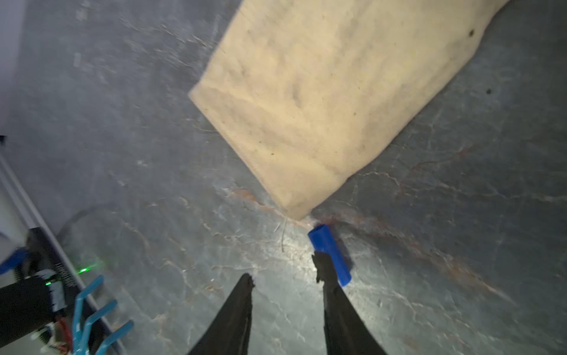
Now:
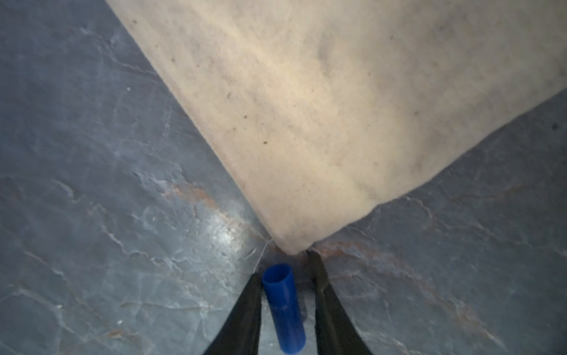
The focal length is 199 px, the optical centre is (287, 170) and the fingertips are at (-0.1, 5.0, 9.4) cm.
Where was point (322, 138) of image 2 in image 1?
[302, 143]
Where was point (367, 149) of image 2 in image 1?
[330, 144]
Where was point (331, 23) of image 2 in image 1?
[297, 77]
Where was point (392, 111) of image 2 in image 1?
[340, 116]
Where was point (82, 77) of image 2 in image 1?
[188, 142]
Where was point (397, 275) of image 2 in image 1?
[383, 235]
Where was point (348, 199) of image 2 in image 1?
[323, 178]
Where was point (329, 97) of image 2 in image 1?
[303, 118]
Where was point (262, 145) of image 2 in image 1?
[271, 156]
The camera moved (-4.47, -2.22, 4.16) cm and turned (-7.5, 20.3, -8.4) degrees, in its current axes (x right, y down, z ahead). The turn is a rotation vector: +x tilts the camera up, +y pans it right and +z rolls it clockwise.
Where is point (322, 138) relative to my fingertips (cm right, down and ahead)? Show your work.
In image 1: (302, 143)
Lens distortion: small
With the camera's turn undone = (302, 143) rotated by (7.5, -20.3, 8.4) degrees = (236, 112)
Shift in x = 236 - 322 = -86 px
Pixels from centre = 236 - 287 = -51 px
Depth = (focal length · move right - pixels from centre · move ahead) / shift = (199 · (-4.47) - (-51) · 4.16) / (-86) = (-889.53 - (-212.16)) / (-86) = -677.37 / (-86) = 7.9 cm
Right of the camera = (x - centre x) · depth / focal length = (322 - 287) · 7.9 / 199 = 1.4 cm
Down from the camera = (y - centre y) · depth / focal length = (138 - 170) · 7.9 / 199 = -1.3 cm
From the fingertips = (right, down, depth) - fingertips = (1.4, -1.3, 7.9) - (-0.1, 5.0, 9.4) = (1.5, -6.3, -1.5) cm
Is that point where the fingertips would close? no
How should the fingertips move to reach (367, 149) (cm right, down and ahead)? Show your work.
In image 1: (330, 144)
Lens distortion: small
With the camera's turn undone = (330, 144) rotated by (7.5, -20.3, 8.4) degrees = (264, 119)
Shift in x = 264 - 367 = -103 px
Pixels from centre = 264 - 287 = -23 px
Depth = (focal length · move right - pixels from centre · move ahead) / shift = (199 · (-4.47) - (-23) · 4.16) / (-103) = (-889.53 - (-95.68)) / (-103) = -793.85 / (-103) = 7.7 cm
Right of the camera = (x - centre x) · depth / focal length = (367 - 287) · 7.7 / 199 = 3.1 cm
Down from the camera = (y - centre y) · depth / focal length = (149 - 170) · 7.7 / 199 = -0.8 cm
From the fingertips = (right, down, depth) - fingertips = (3.1, -0.8, 7.7) - (-0.1, 5.0, 9.4) = (3.2, -5.8, -1.7) cm
Is that point where the fingertips would close? no
